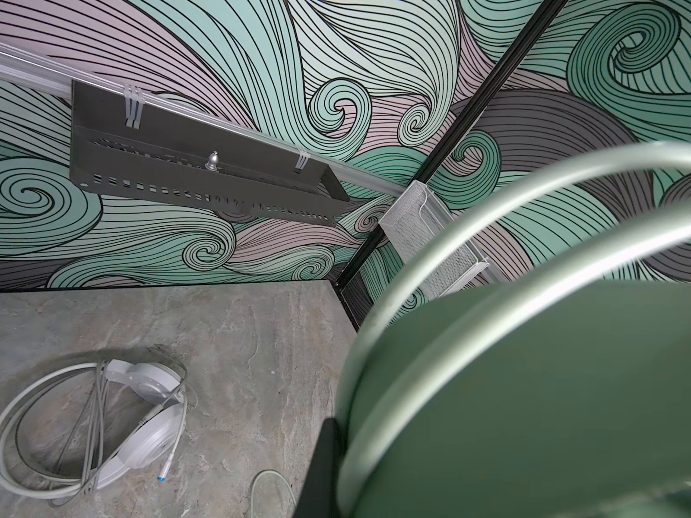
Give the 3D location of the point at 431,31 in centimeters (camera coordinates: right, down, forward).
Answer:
(16.1, -39.9, 56.0)

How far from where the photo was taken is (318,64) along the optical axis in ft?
1.67

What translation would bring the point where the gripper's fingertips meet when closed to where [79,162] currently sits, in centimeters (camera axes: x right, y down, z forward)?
(-28.5, -15.0, 21.9)

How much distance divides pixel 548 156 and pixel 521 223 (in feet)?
0.46

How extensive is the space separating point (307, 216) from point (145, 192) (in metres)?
0.25

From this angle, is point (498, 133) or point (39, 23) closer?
point (39, 23)

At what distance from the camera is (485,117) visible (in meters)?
0.73

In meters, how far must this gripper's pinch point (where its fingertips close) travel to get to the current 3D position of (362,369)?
0.03

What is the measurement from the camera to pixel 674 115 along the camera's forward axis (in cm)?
50.5

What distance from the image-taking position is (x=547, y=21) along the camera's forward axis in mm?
627

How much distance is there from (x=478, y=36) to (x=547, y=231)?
1.332 ft

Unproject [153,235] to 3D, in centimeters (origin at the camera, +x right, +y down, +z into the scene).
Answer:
(-39.9, -4.4, 60.2)

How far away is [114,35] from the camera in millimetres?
370

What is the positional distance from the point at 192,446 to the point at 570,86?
97.5 centimetres

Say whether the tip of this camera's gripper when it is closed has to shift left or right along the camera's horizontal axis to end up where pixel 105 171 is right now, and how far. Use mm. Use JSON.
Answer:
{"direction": "left", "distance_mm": 267}

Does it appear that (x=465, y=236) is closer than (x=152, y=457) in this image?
Yes

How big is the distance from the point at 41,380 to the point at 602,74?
1082mm

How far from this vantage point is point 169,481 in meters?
0.45

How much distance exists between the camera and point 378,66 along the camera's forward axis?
1.845 ft

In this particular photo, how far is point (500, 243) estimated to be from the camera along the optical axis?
2.295 feet

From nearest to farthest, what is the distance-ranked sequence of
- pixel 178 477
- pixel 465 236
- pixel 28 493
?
1. pixel 465 236
2. pixel 28 493
3. pixel 178 477

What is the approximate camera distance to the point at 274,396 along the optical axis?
25.10 inches

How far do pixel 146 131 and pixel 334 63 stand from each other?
0.32m

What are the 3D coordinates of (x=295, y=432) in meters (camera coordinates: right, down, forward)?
(-0.107, 0.347, 0.610)

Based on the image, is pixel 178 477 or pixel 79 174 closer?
pixel 79 174

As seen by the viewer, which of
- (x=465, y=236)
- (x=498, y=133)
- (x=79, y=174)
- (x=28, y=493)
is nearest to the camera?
(x=465, y=236)

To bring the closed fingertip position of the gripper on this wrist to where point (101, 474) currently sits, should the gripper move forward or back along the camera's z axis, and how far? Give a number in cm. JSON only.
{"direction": "forward", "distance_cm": 29.1}
